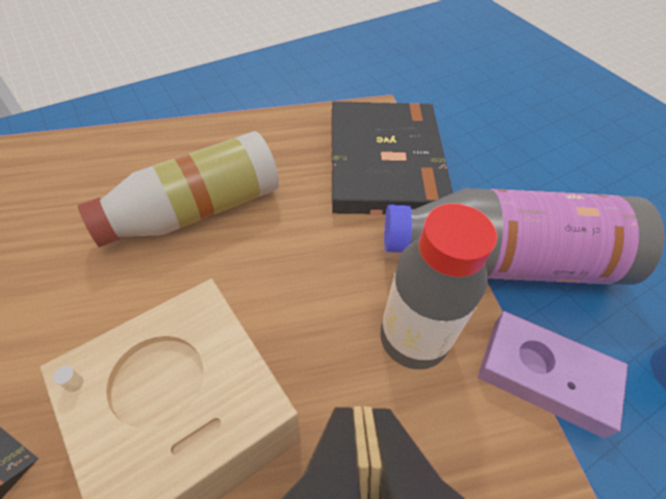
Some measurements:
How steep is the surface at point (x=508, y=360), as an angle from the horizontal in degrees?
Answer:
0
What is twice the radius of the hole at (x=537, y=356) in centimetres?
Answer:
2
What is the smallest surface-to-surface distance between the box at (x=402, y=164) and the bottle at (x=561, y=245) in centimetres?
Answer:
1
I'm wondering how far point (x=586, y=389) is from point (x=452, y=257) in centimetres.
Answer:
13
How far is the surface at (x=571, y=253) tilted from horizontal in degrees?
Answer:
58
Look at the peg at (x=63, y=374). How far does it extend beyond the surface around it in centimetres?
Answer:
1
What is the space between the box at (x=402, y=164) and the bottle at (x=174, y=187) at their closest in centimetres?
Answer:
4
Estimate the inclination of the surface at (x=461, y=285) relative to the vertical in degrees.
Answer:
22
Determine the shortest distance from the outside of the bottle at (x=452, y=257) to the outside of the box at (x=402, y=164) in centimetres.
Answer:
8
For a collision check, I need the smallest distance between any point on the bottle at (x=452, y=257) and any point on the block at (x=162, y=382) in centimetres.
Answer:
7
